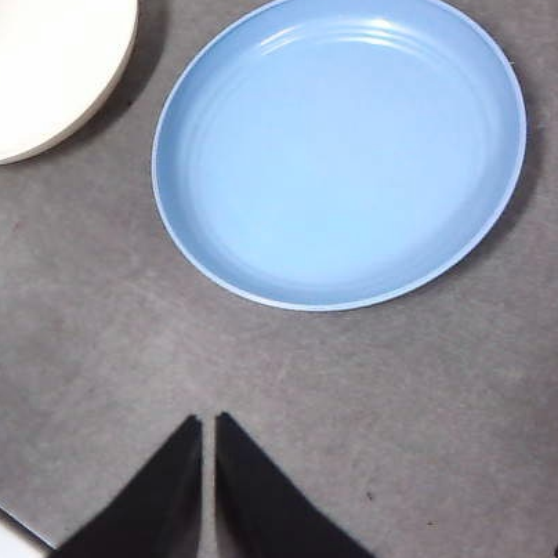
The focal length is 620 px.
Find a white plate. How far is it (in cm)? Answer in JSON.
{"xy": [8, 46], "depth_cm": 45.6}
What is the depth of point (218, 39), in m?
0.38
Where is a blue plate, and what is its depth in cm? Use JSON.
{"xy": [340, 138], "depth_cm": 35.9}
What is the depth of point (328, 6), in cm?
37.5
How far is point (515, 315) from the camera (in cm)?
30.8
